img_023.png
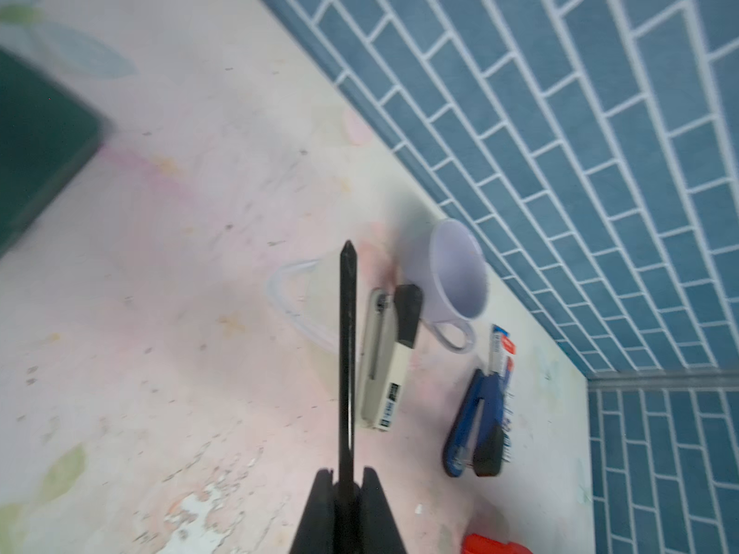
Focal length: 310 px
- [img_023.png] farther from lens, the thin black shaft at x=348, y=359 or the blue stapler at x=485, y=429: the blue stapler
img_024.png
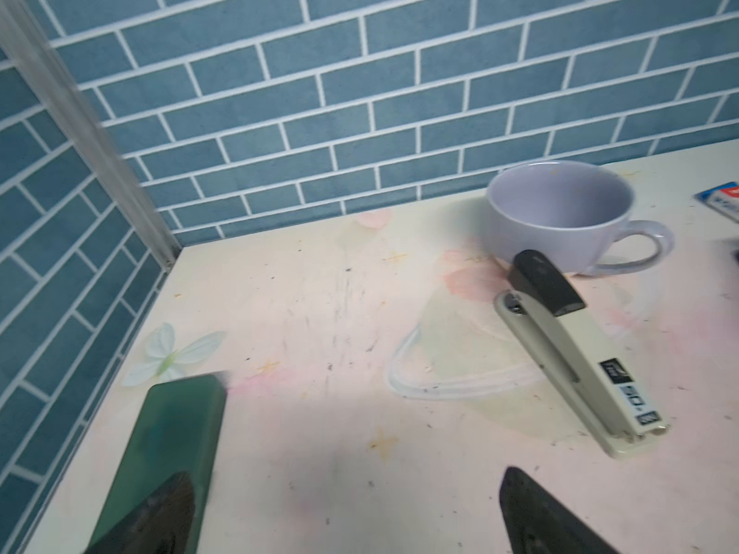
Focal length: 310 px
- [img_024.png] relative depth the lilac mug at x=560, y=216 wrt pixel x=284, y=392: 79 mm
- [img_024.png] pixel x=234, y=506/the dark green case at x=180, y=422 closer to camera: pixel x=234, y=506
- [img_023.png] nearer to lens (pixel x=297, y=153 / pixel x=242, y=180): pixel x=242, y=180
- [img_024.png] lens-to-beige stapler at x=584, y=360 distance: 228 mm
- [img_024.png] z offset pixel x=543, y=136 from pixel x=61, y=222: 116 mm
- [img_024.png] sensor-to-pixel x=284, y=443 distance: 245 mm
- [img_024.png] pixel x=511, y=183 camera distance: 343 mm
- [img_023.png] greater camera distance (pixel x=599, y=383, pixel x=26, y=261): pixel x=599, y=383
